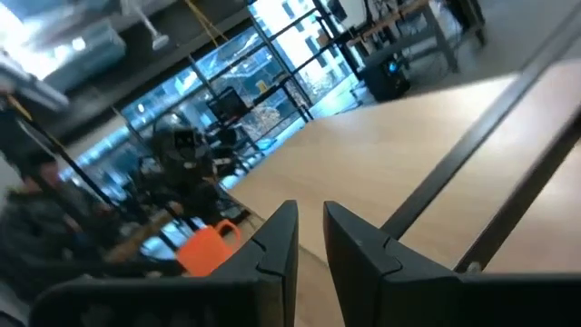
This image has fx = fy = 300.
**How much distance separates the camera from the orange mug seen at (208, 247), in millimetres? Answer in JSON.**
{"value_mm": 546}

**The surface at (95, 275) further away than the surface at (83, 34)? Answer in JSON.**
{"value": false}

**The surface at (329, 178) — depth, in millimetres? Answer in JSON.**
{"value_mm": 274}

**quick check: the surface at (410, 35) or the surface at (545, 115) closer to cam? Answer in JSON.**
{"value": "surface at (545, 115)"}

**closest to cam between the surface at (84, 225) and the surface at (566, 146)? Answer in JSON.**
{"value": "surface at (566, 146)"}

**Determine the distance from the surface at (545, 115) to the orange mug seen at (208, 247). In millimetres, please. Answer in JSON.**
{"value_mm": 514}

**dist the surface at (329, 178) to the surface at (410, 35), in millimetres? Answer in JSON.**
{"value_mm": 3578}

